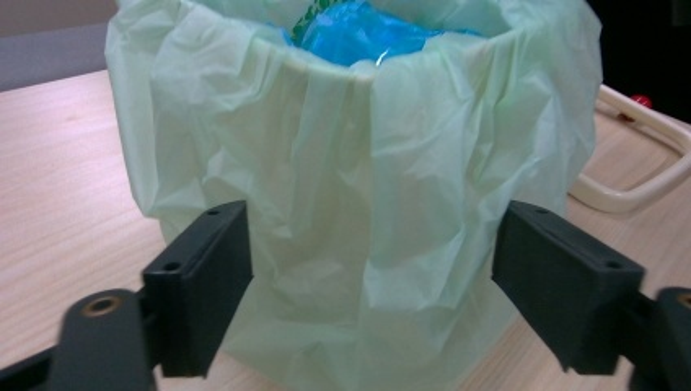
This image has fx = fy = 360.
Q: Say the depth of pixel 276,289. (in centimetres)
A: Somewhere near 9.7 centimetres.
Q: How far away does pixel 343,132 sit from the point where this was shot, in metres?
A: 0.083 metres or so.
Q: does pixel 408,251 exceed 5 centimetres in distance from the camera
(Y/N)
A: Y
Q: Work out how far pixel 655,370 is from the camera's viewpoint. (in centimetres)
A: Estimated at 5.9 centimetres.
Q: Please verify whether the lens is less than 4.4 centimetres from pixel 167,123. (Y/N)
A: N
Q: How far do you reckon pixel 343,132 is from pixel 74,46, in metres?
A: Somewhere around 2.415 metres.
